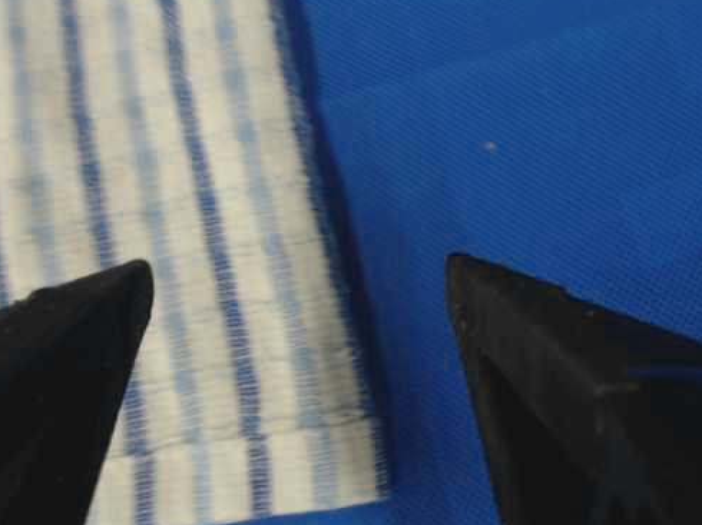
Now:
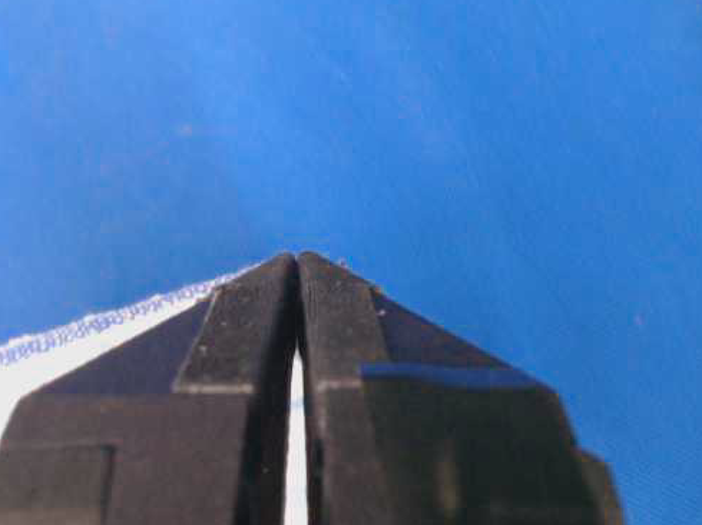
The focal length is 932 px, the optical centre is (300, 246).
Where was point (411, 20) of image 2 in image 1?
out of view
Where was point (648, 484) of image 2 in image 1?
out of view
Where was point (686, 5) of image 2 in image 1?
out of view
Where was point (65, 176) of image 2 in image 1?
out of view
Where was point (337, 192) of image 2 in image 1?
out of view
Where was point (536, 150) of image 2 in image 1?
out of view
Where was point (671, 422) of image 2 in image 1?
out of view
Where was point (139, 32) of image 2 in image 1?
out of view
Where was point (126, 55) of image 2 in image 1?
out of view
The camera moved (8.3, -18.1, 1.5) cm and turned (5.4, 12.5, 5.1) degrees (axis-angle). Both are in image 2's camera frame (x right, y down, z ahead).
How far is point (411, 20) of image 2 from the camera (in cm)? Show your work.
Same point in image 1: out of view, so can't triangulate
Estimated depth ≈ 27.9 cm
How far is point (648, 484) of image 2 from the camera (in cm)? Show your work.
Same point in image 1: out of view, so can't triangulate
Estimated depth ≈ 23.7 cm
